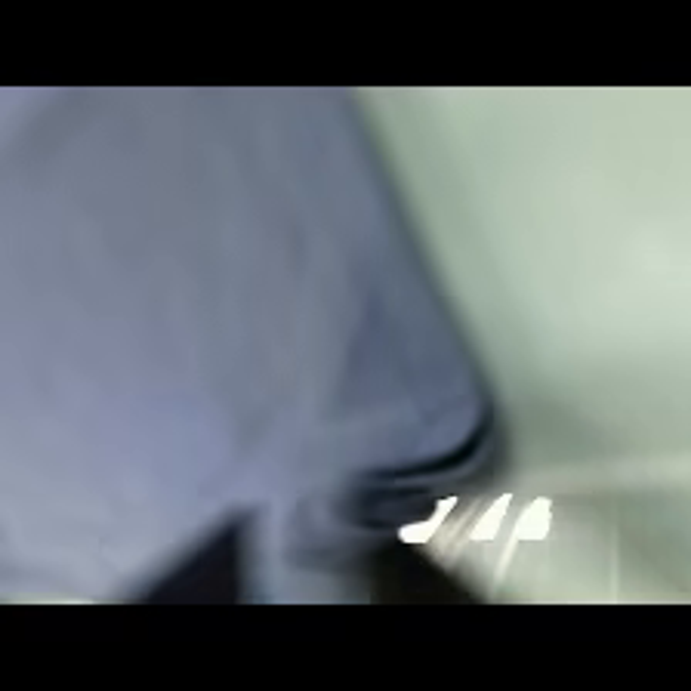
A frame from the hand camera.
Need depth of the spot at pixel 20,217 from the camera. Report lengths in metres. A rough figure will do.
0.23m
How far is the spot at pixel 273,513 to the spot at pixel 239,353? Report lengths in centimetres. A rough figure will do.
5cm
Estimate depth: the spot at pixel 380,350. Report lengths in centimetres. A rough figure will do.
17cm
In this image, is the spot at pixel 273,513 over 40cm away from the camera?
no
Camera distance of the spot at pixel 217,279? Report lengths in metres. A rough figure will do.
0.19m
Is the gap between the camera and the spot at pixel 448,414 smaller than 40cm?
yes
